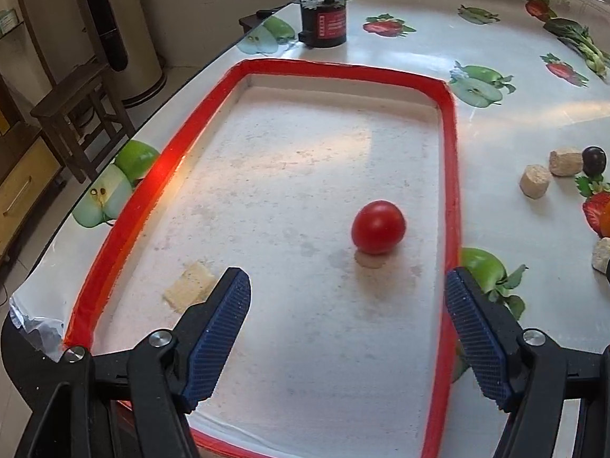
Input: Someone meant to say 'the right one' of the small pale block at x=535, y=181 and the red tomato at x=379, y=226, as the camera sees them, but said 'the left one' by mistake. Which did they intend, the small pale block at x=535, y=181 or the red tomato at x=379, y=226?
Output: The small pale block.
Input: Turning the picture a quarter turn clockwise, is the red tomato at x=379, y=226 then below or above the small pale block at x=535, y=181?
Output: Above.
